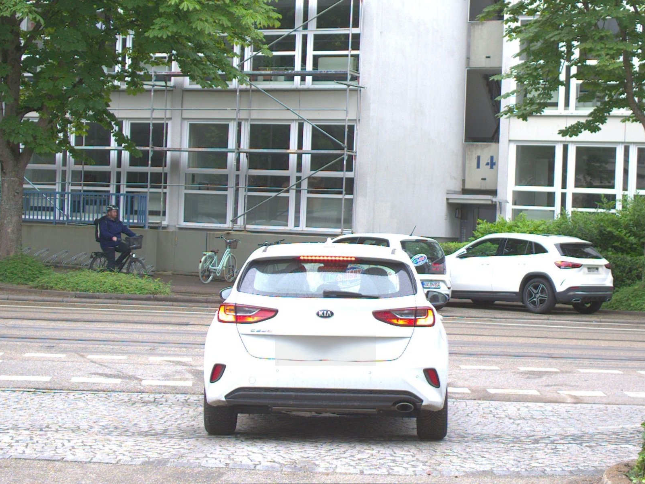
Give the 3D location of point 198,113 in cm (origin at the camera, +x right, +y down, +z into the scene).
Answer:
(-338, -347, 3759)

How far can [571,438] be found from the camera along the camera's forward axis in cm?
1101

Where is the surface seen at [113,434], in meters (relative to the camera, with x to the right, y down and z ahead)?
(-1.55, 1.41, 10.23)

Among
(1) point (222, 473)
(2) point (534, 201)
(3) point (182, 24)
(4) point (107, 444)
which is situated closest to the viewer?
(1) point (222, 473)

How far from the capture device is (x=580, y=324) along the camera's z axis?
2443 centimetres

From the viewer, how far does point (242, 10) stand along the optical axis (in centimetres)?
2723

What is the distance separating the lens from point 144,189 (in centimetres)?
3832

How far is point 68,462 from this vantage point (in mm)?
8674

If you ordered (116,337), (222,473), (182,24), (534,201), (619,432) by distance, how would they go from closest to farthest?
1. (222,473)
2. (619,432)
3. (116,337)
4. (182,24)
5. (534,201)

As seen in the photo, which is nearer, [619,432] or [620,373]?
[619,432]

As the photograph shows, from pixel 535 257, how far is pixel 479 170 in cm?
1496

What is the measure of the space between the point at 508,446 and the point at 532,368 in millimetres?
6125

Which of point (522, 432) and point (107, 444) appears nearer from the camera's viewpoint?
point (107, 444)

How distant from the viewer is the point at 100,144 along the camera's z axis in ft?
125

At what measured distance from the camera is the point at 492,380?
1494 cm

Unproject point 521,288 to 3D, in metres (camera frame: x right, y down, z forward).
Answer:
(4.00, 0.93, 27.78)

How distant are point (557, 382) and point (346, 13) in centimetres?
2778

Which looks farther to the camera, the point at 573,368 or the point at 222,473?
the point at 573,368

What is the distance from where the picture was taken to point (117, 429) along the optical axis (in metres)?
10.5

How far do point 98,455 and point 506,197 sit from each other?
3295cm

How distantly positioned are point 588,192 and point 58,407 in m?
35.6

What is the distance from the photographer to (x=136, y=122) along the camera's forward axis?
38363mm

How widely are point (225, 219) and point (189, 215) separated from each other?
3.26 ft
